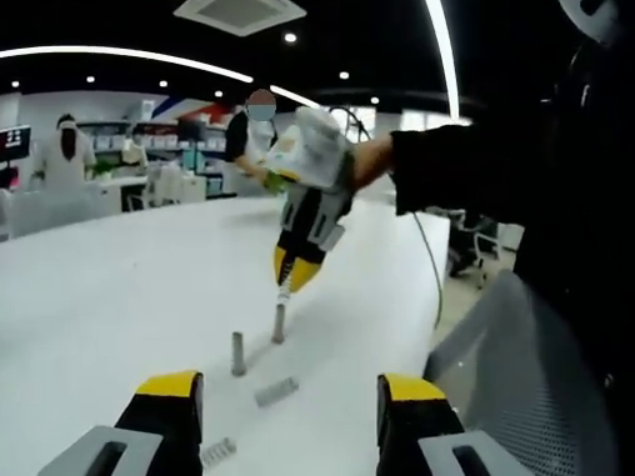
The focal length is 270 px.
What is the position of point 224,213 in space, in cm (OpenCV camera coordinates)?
(-42.5, -11.8, 115.8)

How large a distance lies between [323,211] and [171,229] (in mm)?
728

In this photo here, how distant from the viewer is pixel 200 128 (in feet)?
13.779

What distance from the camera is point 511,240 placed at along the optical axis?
11.757ft

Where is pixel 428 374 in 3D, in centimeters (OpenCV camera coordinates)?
(16.2, 19.0, 31.8)

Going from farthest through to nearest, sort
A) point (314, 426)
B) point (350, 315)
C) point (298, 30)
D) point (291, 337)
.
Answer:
point (298, 30) → point (350, 315) → point (291, 337) → point (314, 426)

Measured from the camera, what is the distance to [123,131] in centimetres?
383.3

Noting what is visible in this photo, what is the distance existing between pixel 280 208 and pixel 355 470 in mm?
1313

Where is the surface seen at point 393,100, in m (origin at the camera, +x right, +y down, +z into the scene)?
(1.473, -2.617, 4.413)

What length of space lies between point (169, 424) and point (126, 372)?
10.04 inches

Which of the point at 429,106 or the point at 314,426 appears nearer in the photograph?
the point at 314,426

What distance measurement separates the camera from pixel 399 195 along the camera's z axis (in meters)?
0.331

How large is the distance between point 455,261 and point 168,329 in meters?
3.162

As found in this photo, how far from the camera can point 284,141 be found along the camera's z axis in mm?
248

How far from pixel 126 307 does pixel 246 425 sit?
0.291 metres

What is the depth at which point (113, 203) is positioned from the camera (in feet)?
6.988

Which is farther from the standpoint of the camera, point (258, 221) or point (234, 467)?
point (258, 221)

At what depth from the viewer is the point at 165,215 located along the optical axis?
3.322ft

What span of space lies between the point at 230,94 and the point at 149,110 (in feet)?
5.913

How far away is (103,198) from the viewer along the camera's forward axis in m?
1.939

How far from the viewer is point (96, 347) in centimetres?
23.4

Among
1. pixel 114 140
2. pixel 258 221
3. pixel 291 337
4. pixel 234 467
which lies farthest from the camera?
pixel 114 140

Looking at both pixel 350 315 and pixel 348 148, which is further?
pixel 350 315
